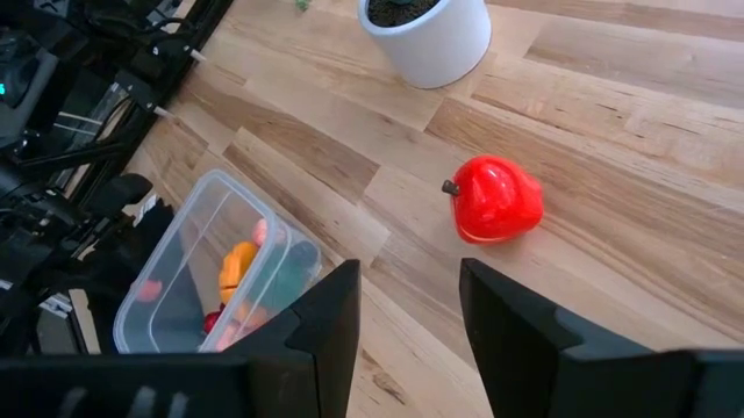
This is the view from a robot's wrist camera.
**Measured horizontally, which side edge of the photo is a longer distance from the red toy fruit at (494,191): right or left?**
Left.

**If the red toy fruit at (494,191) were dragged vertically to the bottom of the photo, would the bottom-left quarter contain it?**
No.

